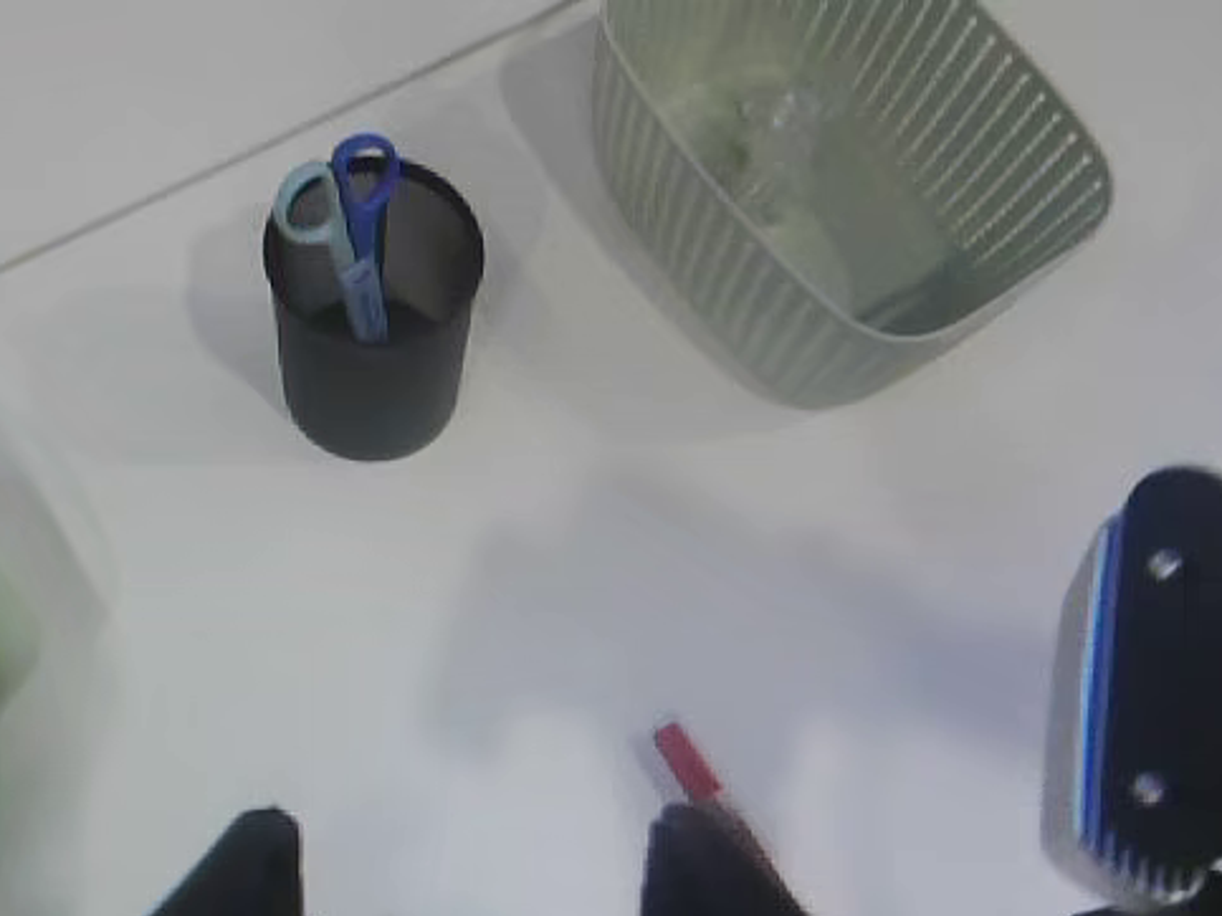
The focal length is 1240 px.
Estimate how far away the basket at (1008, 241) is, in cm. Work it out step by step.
Physical span ~ 20.7 cm
Opposite edges: (611, 204), (1109, 204)
Span in the image = 1109 - 611 = 498 px
Distance from the camera = focal length * physical span / span in the image = 1240 * 20.7 / 498 = 51.5 cm
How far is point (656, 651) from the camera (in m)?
0.527
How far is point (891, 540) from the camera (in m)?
0.552
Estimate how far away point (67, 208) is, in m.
0.576
